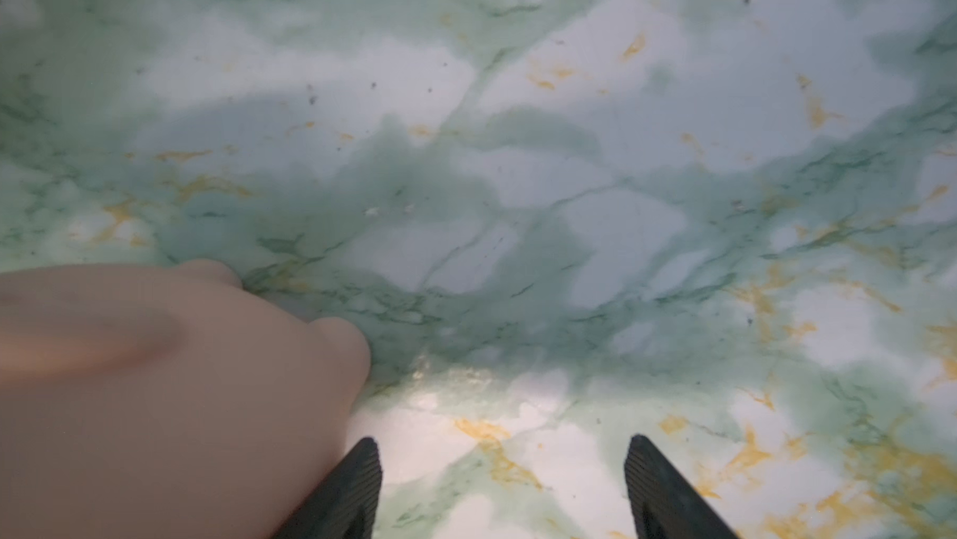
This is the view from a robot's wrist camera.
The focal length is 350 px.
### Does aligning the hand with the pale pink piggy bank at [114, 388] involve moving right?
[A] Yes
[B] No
B

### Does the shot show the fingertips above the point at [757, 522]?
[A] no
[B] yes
B

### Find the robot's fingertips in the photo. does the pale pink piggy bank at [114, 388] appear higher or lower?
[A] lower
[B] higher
B

